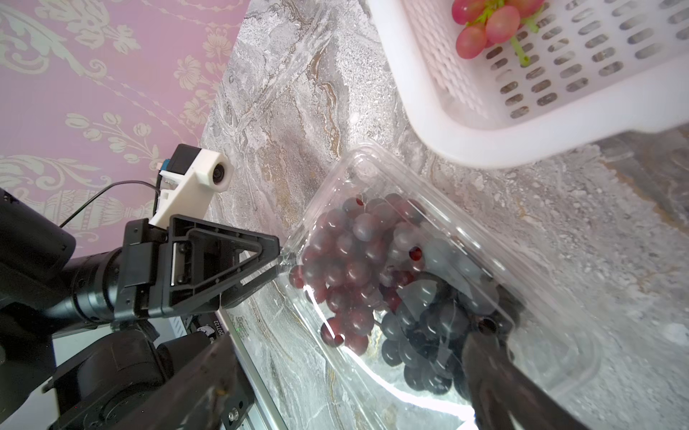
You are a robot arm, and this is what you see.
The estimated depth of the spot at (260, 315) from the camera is 317 millimeters.
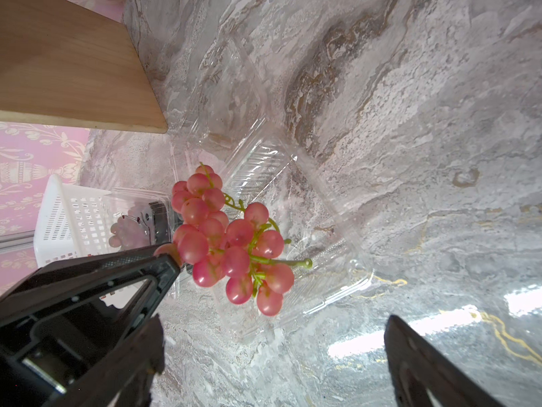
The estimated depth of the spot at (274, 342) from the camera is 280 millimeters.
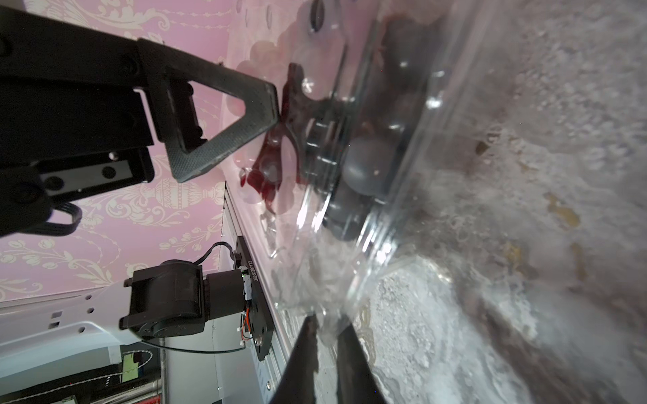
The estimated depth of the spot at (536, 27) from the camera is 78 millimeters.
